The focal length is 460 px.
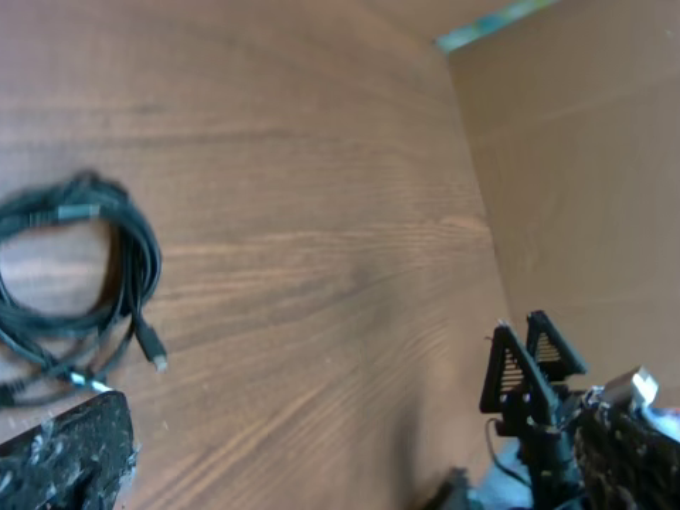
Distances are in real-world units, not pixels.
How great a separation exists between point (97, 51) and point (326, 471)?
0.426m

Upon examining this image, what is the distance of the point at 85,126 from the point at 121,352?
167mm

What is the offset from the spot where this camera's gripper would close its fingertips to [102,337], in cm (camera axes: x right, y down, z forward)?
(-16.7, 2.3, 22.8)

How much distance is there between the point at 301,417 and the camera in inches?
17.72

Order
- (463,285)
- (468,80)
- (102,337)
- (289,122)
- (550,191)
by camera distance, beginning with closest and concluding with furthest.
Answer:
(102,337) < (289,122) < (463,285) < (550,191) < (468,80)

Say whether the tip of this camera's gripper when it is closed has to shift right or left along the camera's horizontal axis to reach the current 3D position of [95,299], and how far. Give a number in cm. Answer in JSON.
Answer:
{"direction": "left", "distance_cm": 17.3}

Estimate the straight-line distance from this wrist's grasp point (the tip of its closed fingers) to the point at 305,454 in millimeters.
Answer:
386

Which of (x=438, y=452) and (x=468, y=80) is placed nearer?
(x=438, y=452)

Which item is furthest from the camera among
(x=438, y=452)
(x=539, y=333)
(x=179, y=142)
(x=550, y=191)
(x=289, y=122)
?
(x=550, y=191)

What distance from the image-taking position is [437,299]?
726 millimetres

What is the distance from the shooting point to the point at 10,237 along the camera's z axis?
294mm

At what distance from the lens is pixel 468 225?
896mm

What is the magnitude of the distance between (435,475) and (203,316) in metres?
0.417

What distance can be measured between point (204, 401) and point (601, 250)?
31.84 inches

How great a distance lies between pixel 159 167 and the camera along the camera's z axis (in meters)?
0.386

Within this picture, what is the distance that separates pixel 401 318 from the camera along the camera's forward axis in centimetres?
63.4

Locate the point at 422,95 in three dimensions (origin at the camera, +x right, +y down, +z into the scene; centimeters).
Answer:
(15.6, -29.9, 85.8)

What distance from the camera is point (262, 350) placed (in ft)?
1.414

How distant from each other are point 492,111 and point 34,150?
87.2 centimetres

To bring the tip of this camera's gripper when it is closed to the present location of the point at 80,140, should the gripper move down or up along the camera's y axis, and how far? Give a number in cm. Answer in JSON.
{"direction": "up", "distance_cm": 11.7}

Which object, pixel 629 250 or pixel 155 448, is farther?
pixel 629 250

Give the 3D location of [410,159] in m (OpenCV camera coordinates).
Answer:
(0.116, -0.158, 0.757)

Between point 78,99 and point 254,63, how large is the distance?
21.1cm

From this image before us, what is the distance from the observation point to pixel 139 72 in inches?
15.37

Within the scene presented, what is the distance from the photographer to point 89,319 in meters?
0.318

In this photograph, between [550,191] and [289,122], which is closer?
[289,122]

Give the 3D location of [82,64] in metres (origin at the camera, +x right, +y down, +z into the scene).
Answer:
(-0.194, -0.144, 0.354)
